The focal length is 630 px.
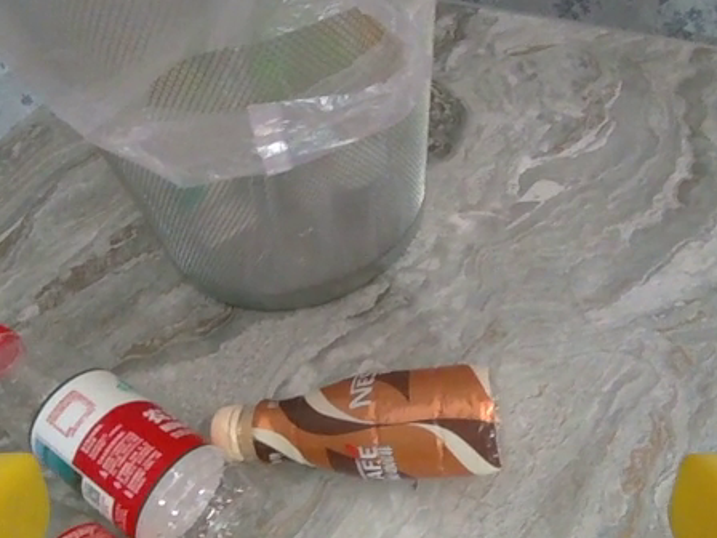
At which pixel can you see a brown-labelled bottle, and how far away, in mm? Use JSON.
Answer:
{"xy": [380, 421], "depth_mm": 327}

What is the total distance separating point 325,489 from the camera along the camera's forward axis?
0.37 meters

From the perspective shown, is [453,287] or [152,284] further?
[152,284]

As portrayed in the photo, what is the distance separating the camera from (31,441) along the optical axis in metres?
0.35

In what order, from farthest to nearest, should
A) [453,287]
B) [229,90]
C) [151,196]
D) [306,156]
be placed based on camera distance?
[453,287] → [151,196] → [306,156] → [229,90]

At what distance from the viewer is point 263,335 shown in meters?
0.43

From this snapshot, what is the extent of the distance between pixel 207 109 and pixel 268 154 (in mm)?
43

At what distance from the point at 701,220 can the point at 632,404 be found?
16.2 centimetres

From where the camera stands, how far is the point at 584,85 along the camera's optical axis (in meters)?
0.56

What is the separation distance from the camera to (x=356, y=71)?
28.8cm

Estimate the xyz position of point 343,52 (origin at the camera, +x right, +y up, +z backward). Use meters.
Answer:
(-0.007, 0.096, -0.276)

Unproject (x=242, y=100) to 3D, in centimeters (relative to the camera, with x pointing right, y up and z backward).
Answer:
(-5.0, 7.3, -26.7)

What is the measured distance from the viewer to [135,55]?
232 mm

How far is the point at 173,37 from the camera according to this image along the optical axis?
22.4cm

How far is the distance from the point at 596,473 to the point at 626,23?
51.4cm

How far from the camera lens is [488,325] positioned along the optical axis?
0.42 metres

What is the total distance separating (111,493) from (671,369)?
0.33 m

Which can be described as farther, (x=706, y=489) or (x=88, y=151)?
(x=88, y=151)
